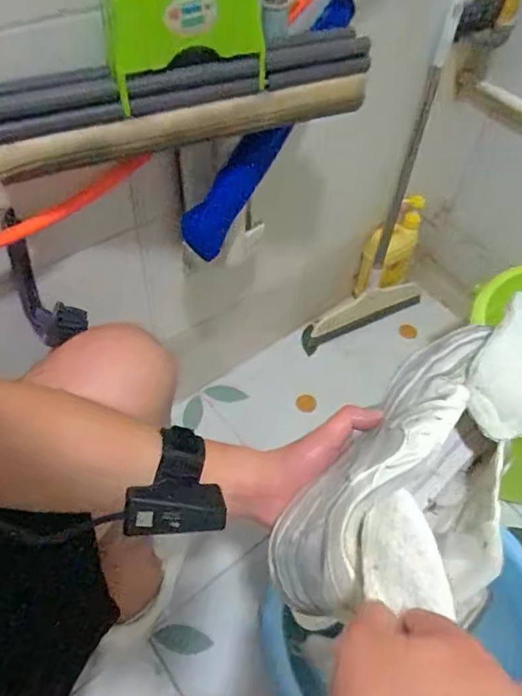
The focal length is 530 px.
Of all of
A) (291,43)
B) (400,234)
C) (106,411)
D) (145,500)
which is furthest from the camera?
(400,234)

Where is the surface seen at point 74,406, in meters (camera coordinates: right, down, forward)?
(-0.142, 0.044, 0.403)

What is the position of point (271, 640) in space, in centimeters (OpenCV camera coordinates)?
(1.4, 39.3, 72.1)

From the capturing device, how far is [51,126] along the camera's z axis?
0.427 meters

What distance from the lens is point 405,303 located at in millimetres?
1152

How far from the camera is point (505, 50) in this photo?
822 millimetres

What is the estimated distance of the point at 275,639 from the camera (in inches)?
28.32

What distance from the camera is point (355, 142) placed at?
0.964 meters

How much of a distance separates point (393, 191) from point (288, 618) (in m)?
0.762

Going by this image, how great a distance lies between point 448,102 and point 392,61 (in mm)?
172

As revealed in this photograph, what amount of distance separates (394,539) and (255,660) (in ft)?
1.678

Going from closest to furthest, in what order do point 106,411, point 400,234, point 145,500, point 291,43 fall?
point 145,500 → point 106,411 → point 291,43 → point 400,234

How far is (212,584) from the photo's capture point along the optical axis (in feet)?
2.624

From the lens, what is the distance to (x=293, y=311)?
3.120 ft

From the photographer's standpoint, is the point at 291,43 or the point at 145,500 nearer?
the point at 145,500

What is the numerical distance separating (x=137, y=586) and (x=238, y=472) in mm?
387

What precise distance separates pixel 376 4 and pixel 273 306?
0.463m

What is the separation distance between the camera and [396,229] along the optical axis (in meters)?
1.062

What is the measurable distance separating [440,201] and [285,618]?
2.696 ft

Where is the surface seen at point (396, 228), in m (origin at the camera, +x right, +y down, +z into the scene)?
(0.271, -0.240, 1.060)

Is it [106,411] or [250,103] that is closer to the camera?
[106,411]

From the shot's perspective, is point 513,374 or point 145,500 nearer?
point 145,500

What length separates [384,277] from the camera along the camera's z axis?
3.636 ft
